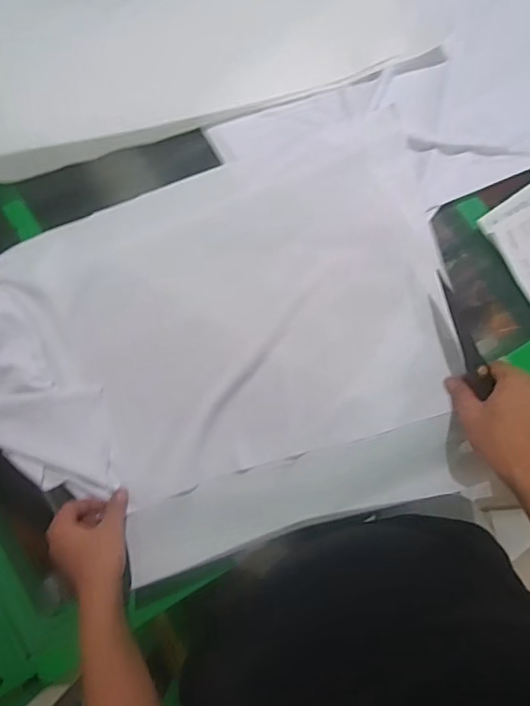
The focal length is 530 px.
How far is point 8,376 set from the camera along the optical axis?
0.624 meters

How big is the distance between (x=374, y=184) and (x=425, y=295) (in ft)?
0.472

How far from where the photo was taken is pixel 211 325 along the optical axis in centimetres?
63.5

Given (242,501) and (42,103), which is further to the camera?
(42,103)

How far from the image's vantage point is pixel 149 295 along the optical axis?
64.2 centimetres

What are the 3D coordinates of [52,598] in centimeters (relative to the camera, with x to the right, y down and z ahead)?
(-26.3, 30.4, 61.7)

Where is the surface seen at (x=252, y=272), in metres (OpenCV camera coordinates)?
(-0.016, -0.093, 0.631)

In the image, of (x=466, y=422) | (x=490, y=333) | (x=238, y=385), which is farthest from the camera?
(x=490, y=333)

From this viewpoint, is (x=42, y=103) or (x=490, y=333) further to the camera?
(x=490, y=333)

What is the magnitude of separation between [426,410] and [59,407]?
1.422 ft

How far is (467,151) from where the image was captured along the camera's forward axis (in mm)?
665

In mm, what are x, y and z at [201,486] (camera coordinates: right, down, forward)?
(-75, 158, 607)

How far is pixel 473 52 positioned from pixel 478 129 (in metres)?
0.092

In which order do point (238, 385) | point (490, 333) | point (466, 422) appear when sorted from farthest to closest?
point (490, 333), point (238, 385), point (466, 422)

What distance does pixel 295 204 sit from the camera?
63.9cm

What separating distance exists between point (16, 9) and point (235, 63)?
272mm

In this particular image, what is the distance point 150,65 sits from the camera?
0.719 m

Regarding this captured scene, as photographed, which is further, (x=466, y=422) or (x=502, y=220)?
(x=502, y=220)

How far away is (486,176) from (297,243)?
24.1 centimetres

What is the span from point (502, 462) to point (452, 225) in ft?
0.980

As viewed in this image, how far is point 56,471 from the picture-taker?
2.017ft

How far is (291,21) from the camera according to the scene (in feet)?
2.392

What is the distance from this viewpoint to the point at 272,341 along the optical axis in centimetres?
62.3
